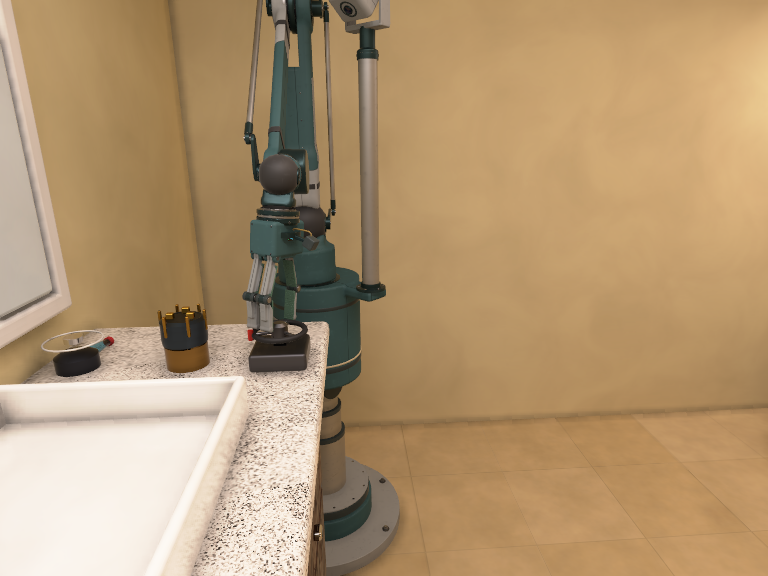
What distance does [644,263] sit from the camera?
230.5cm

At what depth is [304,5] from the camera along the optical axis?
4.191 feet

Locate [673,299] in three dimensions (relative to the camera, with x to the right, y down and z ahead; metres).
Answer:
(1.409, 0.056, 2.370)

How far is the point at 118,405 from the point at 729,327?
8.892 feet

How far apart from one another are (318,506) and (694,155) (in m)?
2.149

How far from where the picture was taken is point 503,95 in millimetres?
2041

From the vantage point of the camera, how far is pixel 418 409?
244.3 cm

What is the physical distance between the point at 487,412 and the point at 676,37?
1.867 meters

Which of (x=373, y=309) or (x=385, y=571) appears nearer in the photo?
(x=385, y=571)

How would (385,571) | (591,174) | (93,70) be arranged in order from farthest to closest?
(591,174) > (385,571) > (93,70)

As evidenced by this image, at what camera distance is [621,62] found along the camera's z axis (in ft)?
6.685

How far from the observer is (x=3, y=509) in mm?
632

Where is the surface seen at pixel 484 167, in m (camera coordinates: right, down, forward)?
(0.438, -0.525, 2.122)

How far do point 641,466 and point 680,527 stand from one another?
1.159ft

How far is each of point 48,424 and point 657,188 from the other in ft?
7.787

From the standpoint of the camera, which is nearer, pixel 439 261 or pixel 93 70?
pixel 93 70

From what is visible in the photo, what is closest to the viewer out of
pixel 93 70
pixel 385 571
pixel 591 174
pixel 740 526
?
pixel 93 70

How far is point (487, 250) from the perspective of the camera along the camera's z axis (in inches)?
87.82

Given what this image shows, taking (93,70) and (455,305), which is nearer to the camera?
(93,70)

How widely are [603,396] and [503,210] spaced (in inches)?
44.34

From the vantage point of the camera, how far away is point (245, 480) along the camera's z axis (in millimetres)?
694

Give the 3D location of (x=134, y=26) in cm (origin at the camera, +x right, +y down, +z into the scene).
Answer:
(-79.6, -83.4, 155.3)

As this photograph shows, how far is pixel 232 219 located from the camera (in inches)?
82.96
